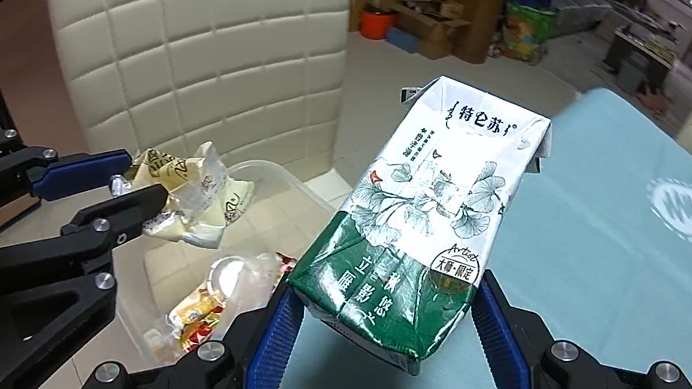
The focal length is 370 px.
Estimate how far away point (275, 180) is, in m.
0.462
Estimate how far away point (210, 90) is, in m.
0.429
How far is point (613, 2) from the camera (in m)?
3.733
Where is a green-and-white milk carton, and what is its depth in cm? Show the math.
Position in the image: (424, 227)
Edge pixels: (365, 172), (488, 256)
Apparent size = sqrt((488 - 365)^2 + (256 - 172)^2) = 149 px
True size: about 4.7 cm
Depth = focal length * true size / apparent size = 370 * 4.7 / 149 = 11.7 cm
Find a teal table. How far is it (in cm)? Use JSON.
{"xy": [627, 257], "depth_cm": 24.7}
